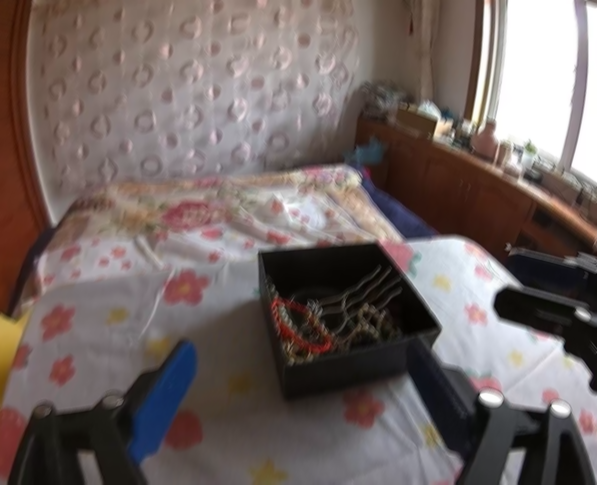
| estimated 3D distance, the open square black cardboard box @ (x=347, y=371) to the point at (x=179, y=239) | 0.75 m. |
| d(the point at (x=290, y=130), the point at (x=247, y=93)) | 0.43 m. |
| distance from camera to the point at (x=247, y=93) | 1.72 m. |
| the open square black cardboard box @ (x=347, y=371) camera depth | 0.19 m. |
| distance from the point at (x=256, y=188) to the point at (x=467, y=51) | 1.75 m. |
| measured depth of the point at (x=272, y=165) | 2.08 m. |
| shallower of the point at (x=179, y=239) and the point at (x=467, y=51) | The point at (x=179, y=239). |
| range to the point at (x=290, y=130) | 1.96 m. |
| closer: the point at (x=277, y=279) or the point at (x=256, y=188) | The point at (x=277, y=279). |
